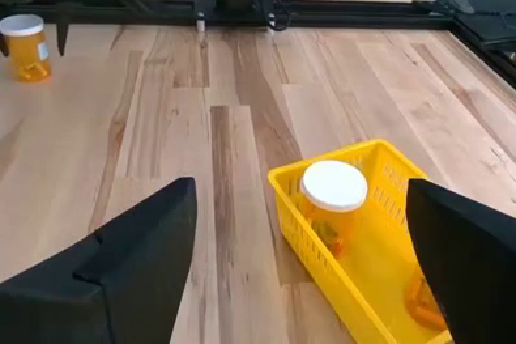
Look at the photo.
Would taping a card over the left half of the image leave the yellow basket at (362, 305) mostly uncovered?
Yes.
Cropping away the half of the image without the part of the yellow basket at (362, 305), which half would be kept, right or left?
Right.
